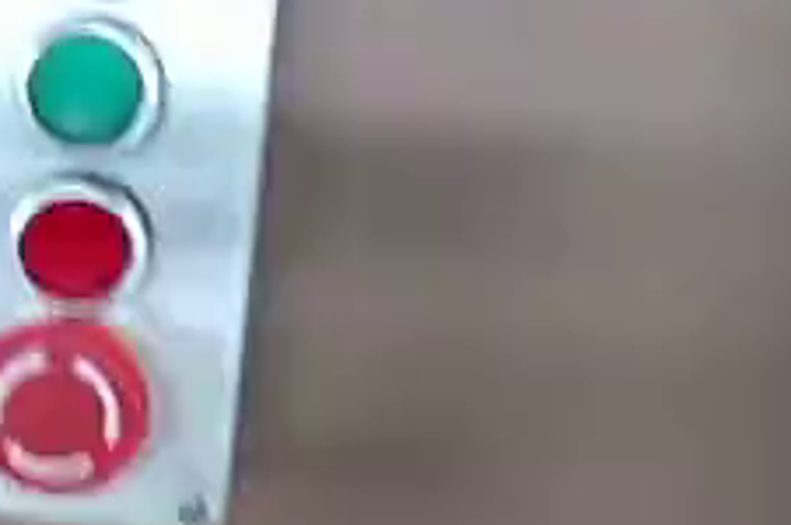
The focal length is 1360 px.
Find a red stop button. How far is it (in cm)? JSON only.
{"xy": [57, 390], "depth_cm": 28.4}
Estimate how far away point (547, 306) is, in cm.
35.8
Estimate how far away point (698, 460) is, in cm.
36.7
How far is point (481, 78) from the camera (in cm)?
34.4
